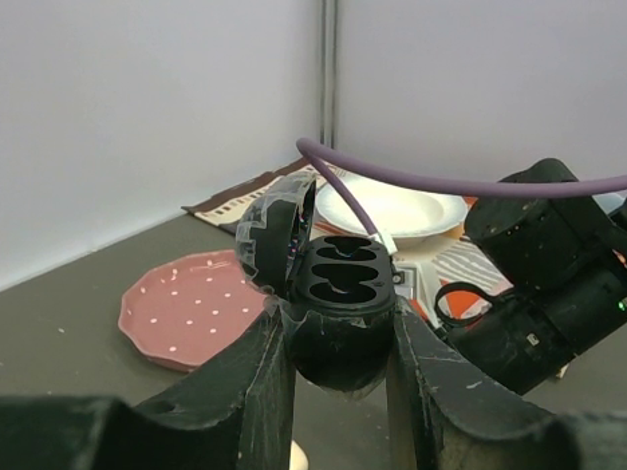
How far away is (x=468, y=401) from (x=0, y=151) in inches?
25.48

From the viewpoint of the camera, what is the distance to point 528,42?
715 mm

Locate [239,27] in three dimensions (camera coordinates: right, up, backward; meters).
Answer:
(-0.110, 0.309, -0.786)

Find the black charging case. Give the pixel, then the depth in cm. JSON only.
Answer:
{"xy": [342, 280], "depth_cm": 13.1}

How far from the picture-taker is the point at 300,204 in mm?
112

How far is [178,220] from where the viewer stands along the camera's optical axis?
2.517ft

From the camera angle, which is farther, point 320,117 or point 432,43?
point 320,117

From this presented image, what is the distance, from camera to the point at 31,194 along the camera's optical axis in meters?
0.635

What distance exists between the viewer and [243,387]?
85 millimetres

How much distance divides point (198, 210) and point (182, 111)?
14.5 centimetres

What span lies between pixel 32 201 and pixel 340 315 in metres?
0.631

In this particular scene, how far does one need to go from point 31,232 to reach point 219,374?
25.47 inches

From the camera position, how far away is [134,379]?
0.493 metres

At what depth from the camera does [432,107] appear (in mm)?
853

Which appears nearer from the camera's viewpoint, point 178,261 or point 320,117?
point 178,261

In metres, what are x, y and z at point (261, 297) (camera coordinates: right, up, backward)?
(-0.057, -0.070, -0.588)

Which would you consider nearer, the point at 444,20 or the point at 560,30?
the point at 560,30

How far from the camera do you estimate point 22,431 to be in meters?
0.033
